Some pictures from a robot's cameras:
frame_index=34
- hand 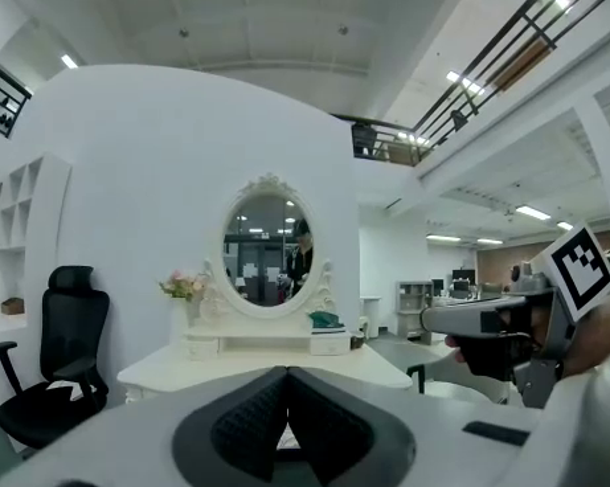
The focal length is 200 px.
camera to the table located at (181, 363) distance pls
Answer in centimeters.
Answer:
As far as I can tell, the table located at (181, 363) is 58.6 cm from the camera.
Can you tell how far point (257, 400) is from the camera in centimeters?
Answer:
As far as I can tell, point (257, 400) is 6.5 cm from the camera.
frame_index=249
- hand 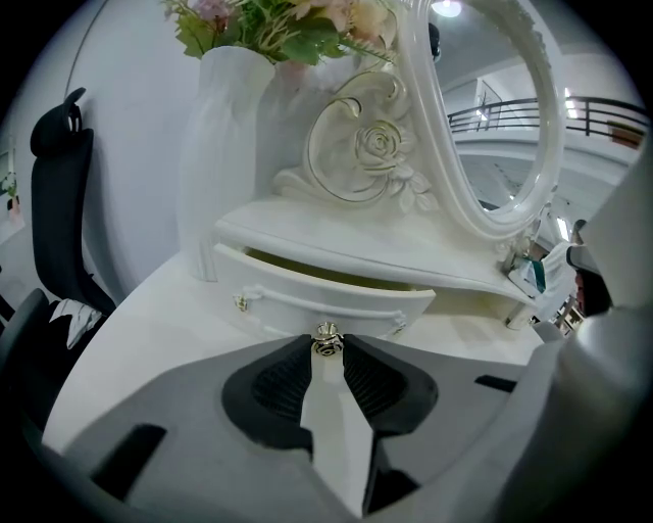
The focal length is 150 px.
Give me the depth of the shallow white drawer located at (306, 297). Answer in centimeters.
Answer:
Measured from the camera, the shallow white drawer located at (306, 297) is 9.8 cm away.
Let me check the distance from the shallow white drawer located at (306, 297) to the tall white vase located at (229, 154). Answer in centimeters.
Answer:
A string stretched from the shallow white drawer located at (306, 297) to the tall white vase located at (229, 154) would measure 14.1 cm.
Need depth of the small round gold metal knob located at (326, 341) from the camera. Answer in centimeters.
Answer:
From where the picture was taken, the small round gold metal knob located at (326, 341) is about 9.8 cm away.
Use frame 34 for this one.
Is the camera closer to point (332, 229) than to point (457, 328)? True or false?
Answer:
false
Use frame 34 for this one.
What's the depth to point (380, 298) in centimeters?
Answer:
From where the picture was taken, point (380, 298) is about 419.5 cm away.
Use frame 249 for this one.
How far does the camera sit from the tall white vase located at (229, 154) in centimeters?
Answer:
The distance from the camera to the tall white vase located at (229, 154) is 11.0 cm.
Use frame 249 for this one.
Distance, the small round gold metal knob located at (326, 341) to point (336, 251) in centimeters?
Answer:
A straight line from the small round gold metal knob located at (326, 341) to point (336, 251) would be 6.2 cm long.
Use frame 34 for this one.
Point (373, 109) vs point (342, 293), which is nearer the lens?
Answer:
Point (373, 109) and point (342, 293) differ in depth, and the closer of them is point (342, 293).
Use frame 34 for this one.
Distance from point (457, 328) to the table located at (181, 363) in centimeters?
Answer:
A straight line from the table located at (181, 363) to point (457, 328) would be 83.2 cm long.
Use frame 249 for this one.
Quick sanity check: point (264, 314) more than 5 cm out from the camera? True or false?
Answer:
true
